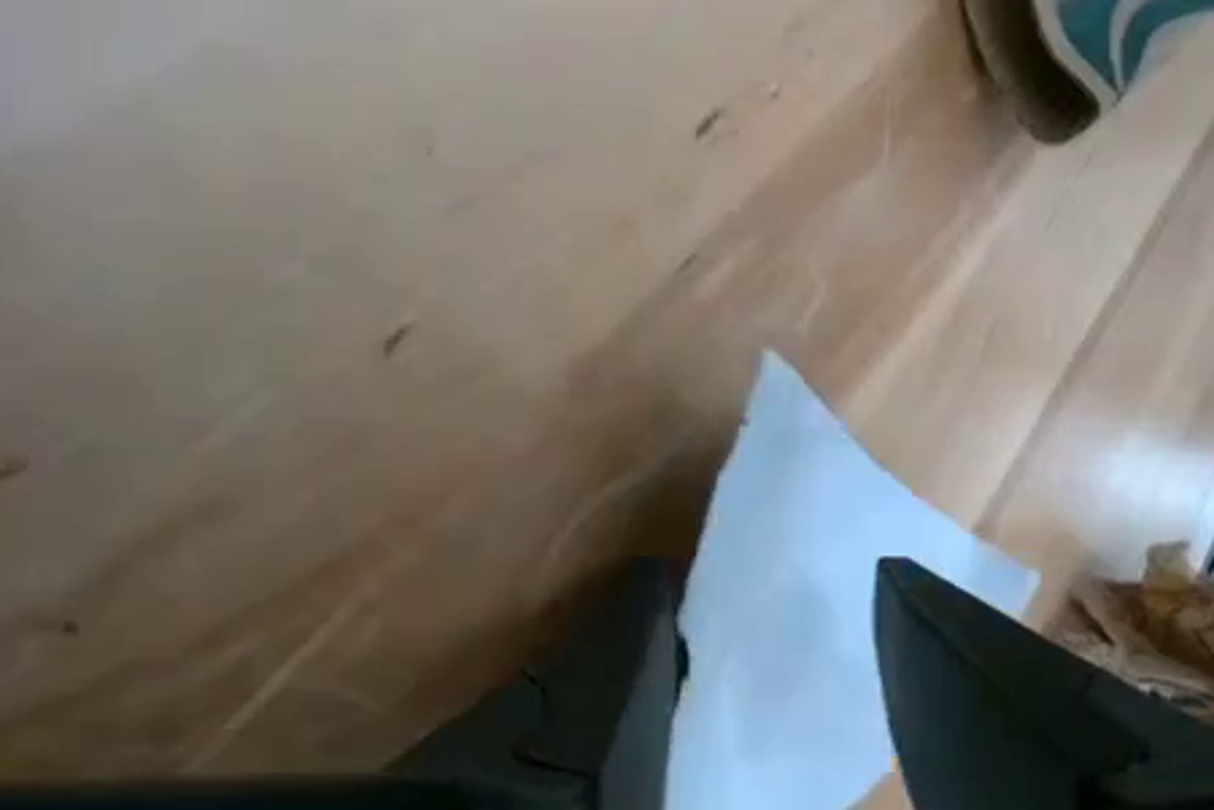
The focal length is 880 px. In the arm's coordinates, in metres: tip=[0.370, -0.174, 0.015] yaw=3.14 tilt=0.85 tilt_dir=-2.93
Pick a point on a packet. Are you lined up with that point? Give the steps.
Packet: pixel (818, 535)
Where the gripper would land, going straight down: (733, 586)
Error right in the image ≈ 0.016 m
Error up in the image ≈ 0.004 m
Image right, in the arm's axes = (cos(yaw), sin(yaw)) = (cos(3.14), sin(3.14)) = (-1.000, 0.002)
Image up, in the arm's axes = (-sin(yaw), cos(yaw)) = (-0.002, -1.000)
Move = error right * image right + error up * image up = 0.016 * (-1.000, 0.002) + 0.004 * (-0.002, -1.000) = (-0.016, -0.004) m
New position = tip + move = (0.370, -0.174) + (-0.016, -0.004) = (0.354, -0.178) m
Length of the move = sqrt((-0.016)^2 + (-0.004)^2) = 0.016 m
Lined up (within 0.02 m)? 0.016 < 0.02, so yes
